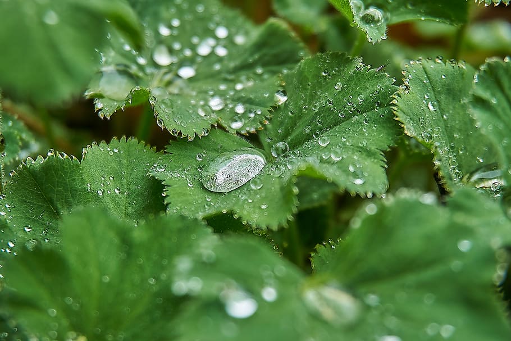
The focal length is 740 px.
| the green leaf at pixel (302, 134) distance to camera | 134 millimeters |
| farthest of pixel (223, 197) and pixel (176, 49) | Pixel (176, 49) |
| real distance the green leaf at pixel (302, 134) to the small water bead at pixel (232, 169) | 15 millimeters |
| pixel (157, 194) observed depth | 131 millimeters |
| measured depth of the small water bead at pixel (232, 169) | 129 millimeters |
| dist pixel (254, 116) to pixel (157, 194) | 23 millimeters |
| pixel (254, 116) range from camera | 137 millimeters |
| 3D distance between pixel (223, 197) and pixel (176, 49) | 50 millimeters |
